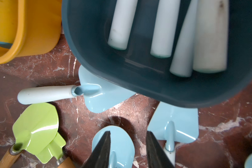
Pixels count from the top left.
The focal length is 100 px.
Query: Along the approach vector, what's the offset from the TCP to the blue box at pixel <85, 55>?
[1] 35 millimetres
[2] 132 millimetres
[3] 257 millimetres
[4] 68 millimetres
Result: 1
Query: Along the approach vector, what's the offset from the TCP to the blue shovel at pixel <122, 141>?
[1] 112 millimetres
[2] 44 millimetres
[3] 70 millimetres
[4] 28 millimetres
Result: 2
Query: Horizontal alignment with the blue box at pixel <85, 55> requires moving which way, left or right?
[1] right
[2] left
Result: 2
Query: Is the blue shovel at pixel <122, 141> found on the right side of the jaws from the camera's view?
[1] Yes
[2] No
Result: 2
